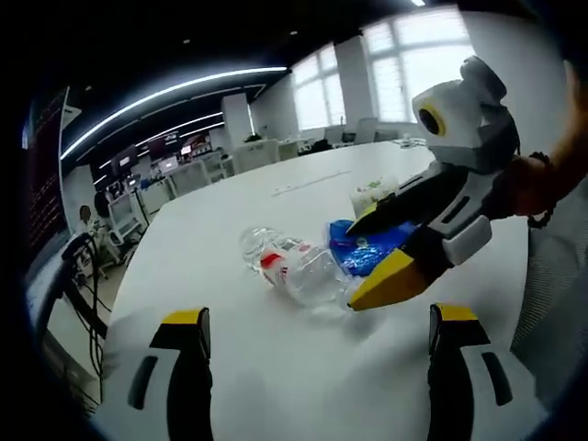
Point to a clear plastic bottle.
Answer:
(294, 267)

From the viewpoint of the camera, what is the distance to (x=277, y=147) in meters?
2.020

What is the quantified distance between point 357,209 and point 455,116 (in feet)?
0.735

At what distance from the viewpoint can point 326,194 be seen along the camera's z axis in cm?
47.7

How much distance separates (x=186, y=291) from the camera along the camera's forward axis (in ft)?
0.744

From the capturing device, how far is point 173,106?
3333 mm

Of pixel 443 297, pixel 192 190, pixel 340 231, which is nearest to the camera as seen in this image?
pixel 443 297

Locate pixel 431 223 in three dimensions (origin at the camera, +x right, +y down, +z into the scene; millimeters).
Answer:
(68, -2, 99)

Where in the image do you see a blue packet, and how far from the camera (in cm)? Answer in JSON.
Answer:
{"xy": [367, 251], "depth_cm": 24.0}

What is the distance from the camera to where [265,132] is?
5.551 meters

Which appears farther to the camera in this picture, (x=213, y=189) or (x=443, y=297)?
(x=213, y=189)

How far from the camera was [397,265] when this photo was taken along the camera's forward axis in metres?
0.100

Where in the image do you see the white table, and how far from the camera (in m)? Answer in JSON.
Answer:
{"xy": [230, 203], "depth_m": 0.552}

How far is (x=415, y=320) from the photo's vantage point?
0.490ft

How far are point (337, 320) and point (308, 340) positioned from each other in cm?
3.4

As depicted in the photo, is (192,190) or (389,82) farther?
(389,82)

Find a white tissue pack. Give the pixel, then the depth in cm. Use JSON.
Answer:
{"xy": [373, 195], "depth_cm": 29.2}

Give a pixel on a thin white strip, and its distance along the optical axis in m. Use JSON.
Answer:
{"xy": [310, 183], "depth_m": 0.589}

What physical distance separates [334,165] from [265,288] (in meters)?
0.657

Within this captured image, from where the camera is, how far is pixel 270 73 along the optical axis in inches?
152.53

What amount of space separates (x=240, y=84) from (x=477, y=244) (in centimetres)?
587.3

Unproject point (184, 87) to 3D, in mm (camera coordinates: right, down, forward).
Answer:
(-2961, -3165, 2815)
